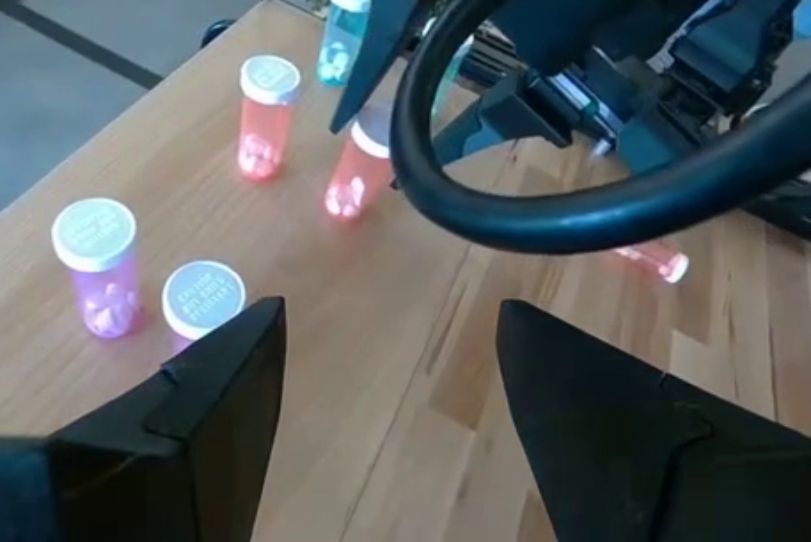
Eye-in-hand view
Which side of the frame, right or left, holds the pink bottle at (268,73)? left
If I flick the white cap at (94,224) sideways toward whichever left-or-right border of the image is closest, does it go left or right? left
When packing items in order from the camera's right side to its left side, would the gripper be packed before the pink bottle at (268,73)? yes
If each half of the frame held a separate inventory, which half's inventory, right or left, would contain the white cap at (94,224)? left
